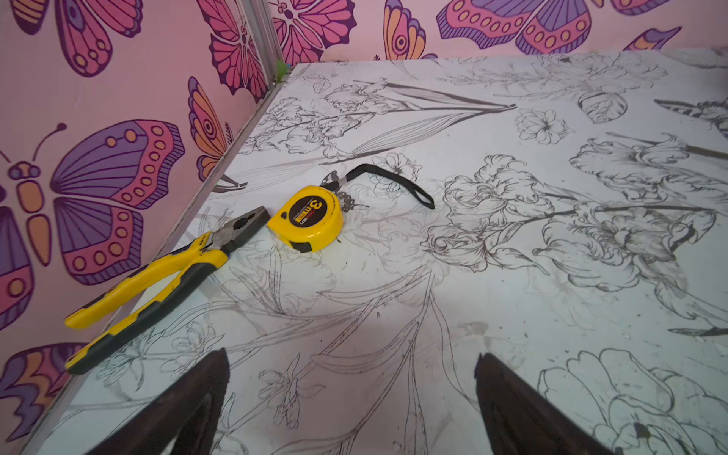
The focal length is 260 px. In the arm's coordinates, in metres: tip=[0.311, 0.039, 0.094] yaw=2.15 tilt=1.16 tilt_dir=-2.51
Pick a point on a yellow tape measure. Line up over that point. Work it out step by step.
Yellow tape measure: pixel (305, 216)
Spot straight below the gripper: (363, 402)
Gap right in the image ≈ -0.042 m
Gap up in the image ≈ 0.123 m
Image right, in the arm's axes = (cos(yaw), sin(yaw)) = (cos(2.15), sin(2.15)) = (-0.547, 0.837)
Image up, in the arm's axes = (-sin(yaw), cos(yaw)) = (-0.837, -0.547)
Move = gap right * image right + gap up * image up = -0.042 * (-0.547, 0.837) + 0.123 * (-0.837, -0.547) = (-0.080, -0.102) m
Target = tip + move = (0.311, 0.039) + (-0.080, -0.102) = (0.231, -0.063) m
Distance to move = sqrt((-0.080)^2 + (-0.102)^2) = 0.130 m
Lined up before moving (within 0.02 m)? 0.130 >= 0.02, so no
